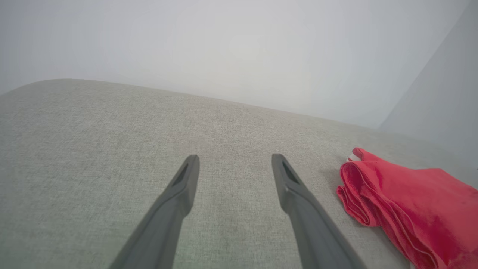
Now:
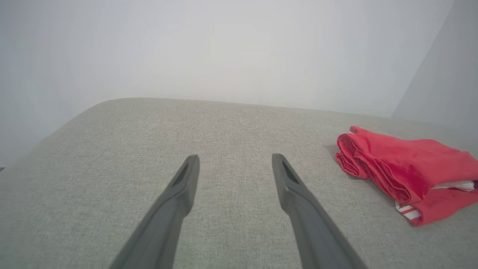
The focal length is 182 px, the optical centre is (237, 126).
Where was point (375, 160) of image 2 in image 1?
[391, 205]
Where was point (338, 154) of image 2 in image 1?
[340, 188]
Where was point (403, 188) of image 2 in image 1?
[428, 252]
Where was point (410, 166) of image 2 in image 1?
[434, 218]
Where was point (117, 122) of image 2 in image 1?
[39, 116]
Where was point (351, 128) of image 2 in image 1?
[355, 150]
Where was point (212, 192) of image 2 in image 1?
hidden
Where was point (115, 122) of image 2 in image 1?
[36, 116]
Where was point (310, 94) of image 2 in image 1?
[299, 96]
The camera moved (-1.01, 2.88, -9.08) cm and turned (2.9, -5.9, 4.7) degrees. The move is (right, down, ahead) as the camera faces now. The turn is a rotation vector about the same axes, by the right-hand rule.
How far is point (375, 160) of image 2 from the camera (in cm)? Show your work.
Same point in image 1: (391, 205)
Lens distortion: too large to triangulate
Depth: about 25.0 cm
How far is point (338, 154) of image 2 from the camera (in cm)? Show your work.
Same point in image 1: (340, 188)
Lens distortion: small
With the camera's turn undone = (340, 188) rotated by (-2.9, 5.9, -4.7) degrees = (374, 193)
Parallax in y = 193 - 154 = 39 px
Pixels from centre = 193 - 126 = 67 px
Depth = (focal length * move down - pixels from centre * move ahead) / parallax = (182 * 2.88 - 67 * (-9.08)) / 39 = (524.16 - (-608.36)) / 39 = 1132.52 / 39 = 29.0 cm
